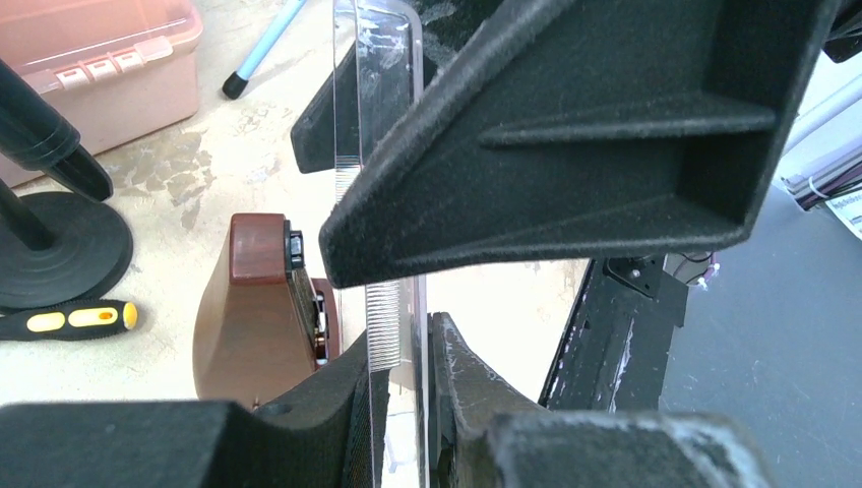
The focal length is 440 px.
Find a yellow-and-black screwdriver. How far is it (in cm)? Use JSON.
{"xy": [84, 319], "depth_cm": 31.4}
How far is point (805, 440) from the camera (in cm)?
48.0
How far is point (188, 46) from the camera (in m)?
0.368
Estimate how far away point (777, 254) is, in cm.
62.3
